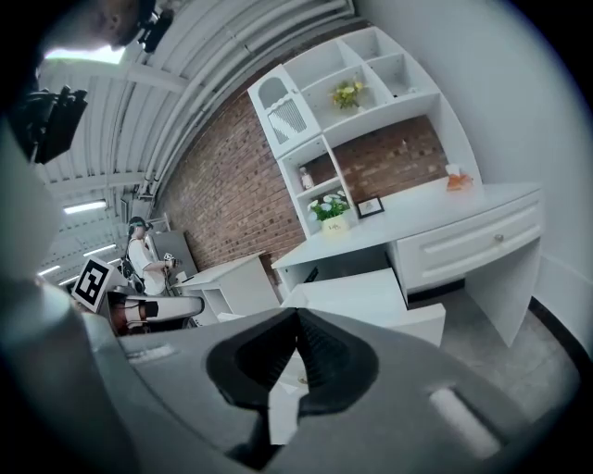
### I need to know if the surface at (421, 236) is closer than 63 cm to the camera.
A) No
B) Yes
B)

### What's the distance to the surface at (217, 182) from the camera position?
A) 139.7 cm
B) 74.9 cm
A)

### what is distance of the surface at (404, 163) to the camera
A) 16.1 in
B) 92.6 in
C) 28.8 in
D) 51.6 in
C)

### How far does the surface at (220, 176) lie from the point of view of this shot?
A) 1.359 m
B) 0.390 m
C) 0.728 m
A)

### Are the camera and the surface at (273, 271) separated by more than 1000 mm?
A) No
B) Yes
B)

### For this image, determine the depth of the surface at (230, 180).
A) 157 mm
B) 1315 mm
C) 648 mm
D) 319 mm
B)

